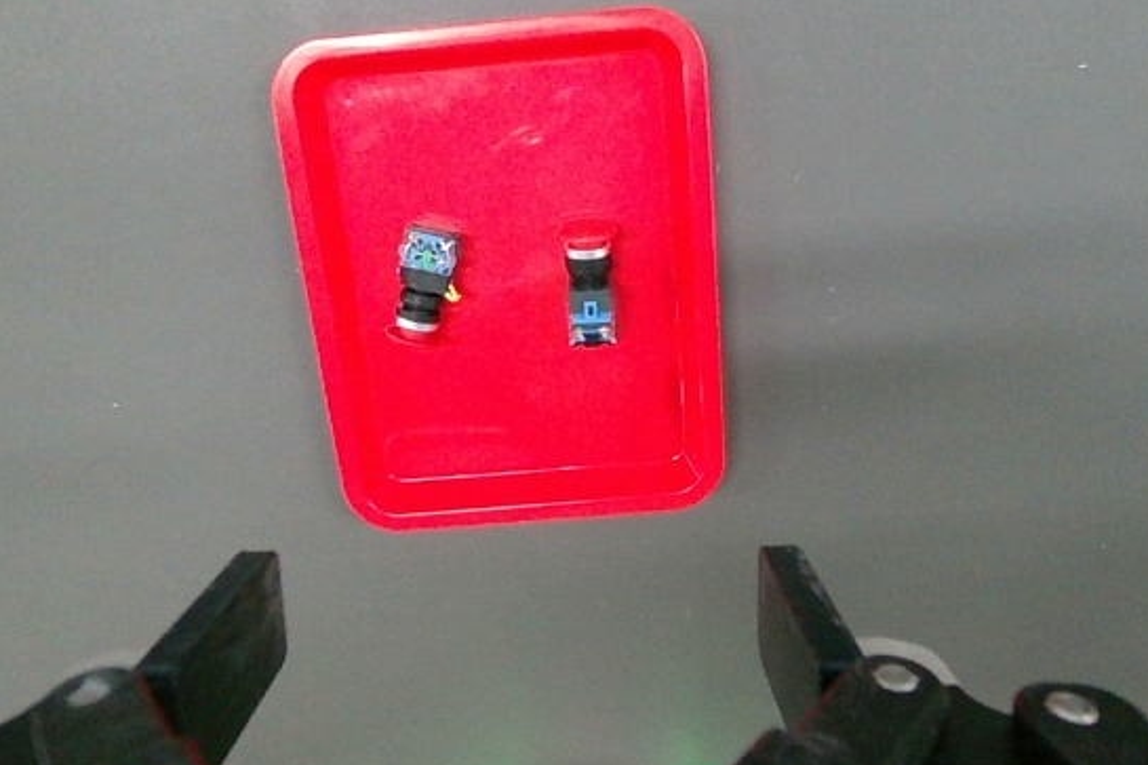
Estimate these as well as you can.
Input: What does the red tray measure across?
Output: Roughly 27.0 cm.
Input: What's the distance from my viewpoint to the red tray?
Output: The red tray sits about 53.0 cm away.
